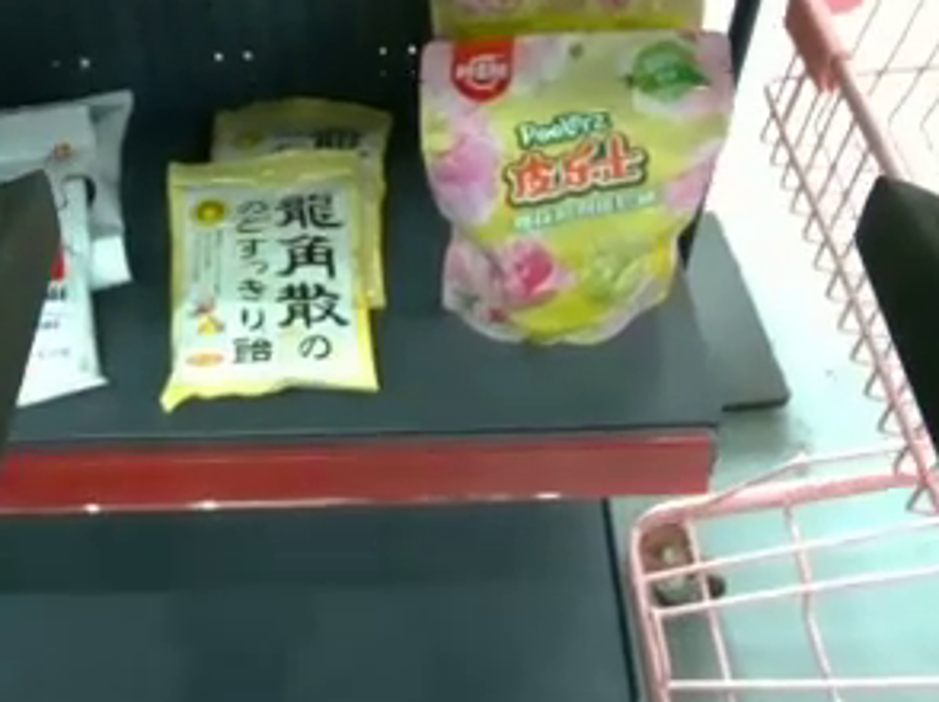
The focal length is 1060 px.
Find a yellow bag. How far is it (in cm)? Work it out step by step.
Position in the image: (269, 279)
Edges: (173, 283), (358, 273)
Size in the image = sqrt((358 - 173)^2 + (283 - 273)^2) = 185 px
Physical size: about 11.9 cm
Distance from the camera = focal length * physical size / size in the image = 1060 * 11.9 / 185 = 68.2 cm
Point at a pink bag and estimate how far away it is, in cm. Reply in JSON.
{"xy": [579, 135], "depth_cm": 58.6}
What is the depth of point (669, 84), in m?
0.58
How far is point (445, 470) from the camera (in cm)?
64.7
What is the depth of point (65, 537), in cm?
100.8
